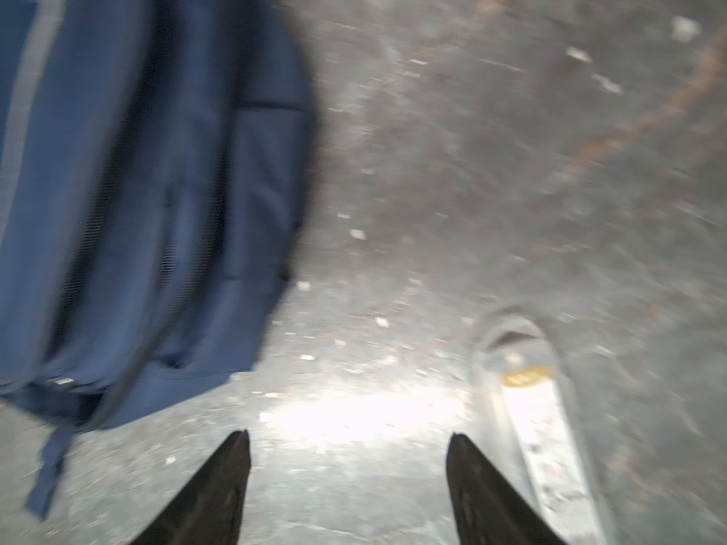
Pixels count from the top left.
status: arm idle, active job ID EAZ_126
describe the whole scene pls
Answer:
The camera looks down at a grey speckled surface with some brownish streaks and a bright glare patch. A navy fabric item with zippers is at the upper left, and a clear elongated object with a white and yellow label is at the lower right. Two dark gripper fingertips poke in from the bottom, with nothing visible between them but the surface.
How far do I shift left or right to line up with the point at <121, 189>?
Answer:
left 11.4 centimetres
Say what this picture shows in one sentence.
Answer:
A dark blue fabric item with zippers and a clear, rounded-end object with a white and yellow label lie on a speckled grey surface, with two dark gripper fingers at the bottom edge.
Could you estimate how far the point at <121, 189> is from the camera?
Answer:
15.5 centimetres
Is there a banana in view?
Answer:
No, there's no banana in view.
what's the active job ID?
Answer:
EAZ_126
